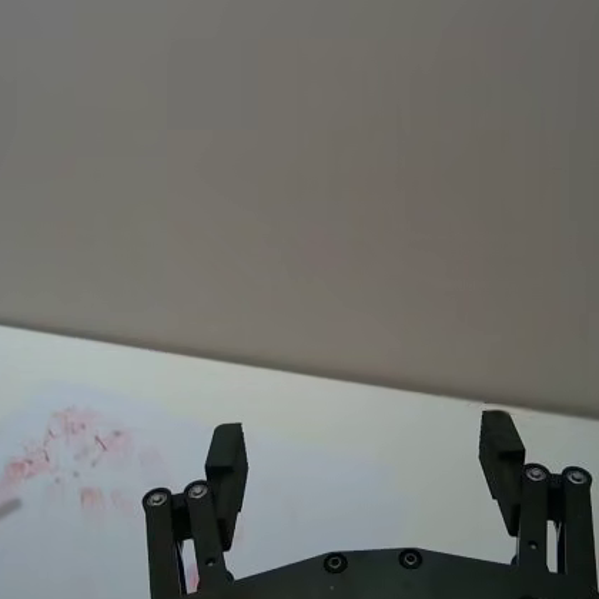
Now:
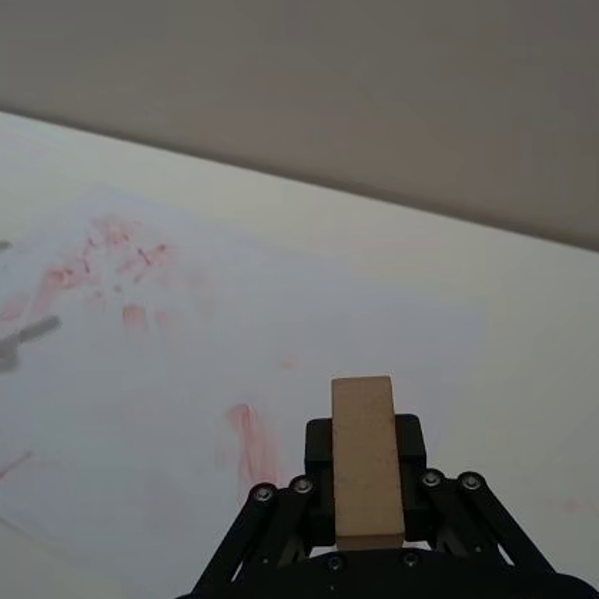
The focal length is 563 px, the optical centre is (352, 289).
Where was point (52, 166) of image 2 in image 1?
[14, 367]
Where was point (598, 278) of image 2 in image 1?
hidden
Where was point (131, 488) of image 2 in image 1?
out of view
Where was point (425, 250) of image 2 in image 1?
[347, 419]
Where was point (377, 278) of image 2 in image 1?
[307, 446]
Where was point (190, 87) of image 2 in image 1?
[144, 296]
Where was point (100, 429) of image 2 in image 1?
out of view
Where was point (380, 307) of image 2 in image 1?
[311, 471]
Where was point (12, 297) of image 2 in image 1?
out of view
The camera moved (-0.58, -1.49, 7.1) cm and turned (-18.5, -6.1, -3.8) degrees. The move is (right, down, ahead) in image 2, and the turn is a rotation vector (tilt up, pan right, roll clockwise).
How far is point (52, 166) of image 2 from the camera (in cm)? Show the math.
In image 1: (14, 367)
Lens distortion: small
Corrected for the turn = (14, 367) rotated by (18.5, 6.1, 3.8) degrees = (89, 164)
Shift in x = 89 − 52 = 37 px
Pixels from centre = 89 − 352 = -263 px
Depth = (focal length × move right − pixels from centre × move ahead) ÷ shift = (563 × (-0.58) − (-263) × 7.1) ÷ 37 = (-326.54 − (-1867.3)) ÷ 37 = 1540.76 ÷ 37 = 41.6 cm
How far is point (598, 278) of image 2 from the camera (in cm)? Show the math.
In image 1: hidden, so can't triangulate
Estimated depth ≈ 33.7 cm
